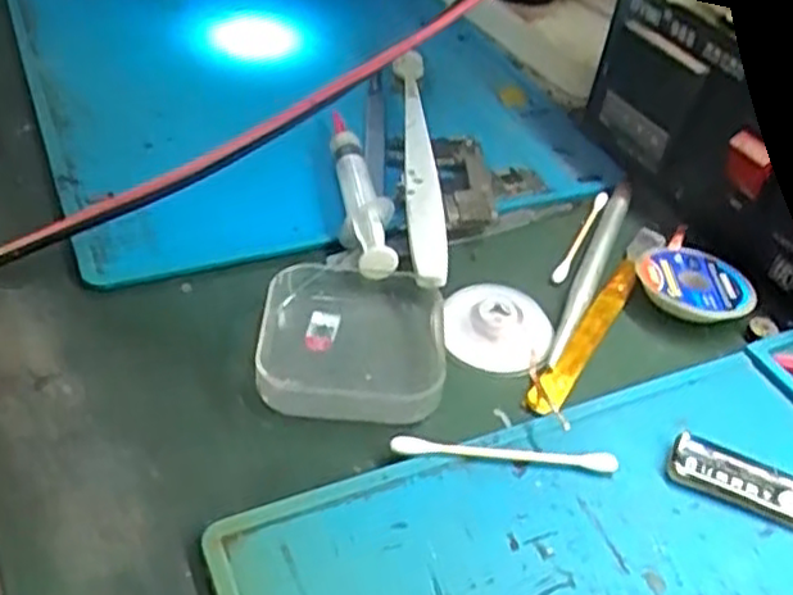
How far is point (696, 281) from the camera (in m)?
0.324
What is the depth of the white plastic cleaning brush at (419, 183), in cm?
36.5
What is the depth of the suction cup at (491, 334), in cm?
30.3
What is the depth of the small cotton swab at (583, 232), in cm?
35.6
